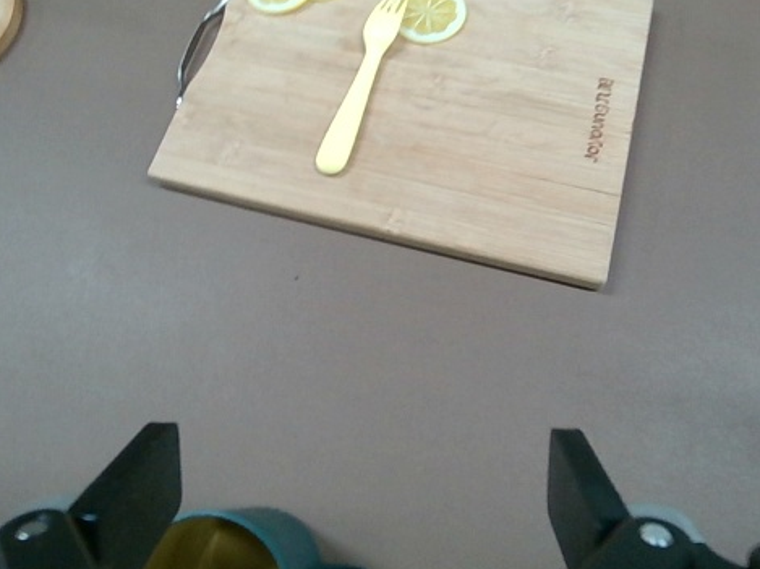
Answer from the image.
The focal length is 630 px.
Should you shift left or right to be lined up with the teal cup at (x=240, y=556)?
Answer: left
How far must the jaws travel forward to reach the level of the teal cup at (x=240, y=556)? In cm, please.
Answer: about 17.8 cm
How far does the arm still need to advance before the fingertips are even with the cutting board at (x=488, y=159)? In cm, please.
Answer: about 28.5 cm
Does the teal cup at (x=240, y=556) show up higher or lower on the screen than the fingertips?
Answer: lower
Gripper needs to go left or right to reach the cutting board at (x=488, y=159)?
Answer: right
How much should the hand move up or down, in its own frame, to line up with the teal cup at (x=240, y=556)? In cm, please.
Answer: 14.3 cm down
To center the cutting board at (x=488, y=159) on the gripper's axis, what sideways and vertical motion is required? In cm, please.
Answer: 6.8 cm to the right and 8.3 cm up
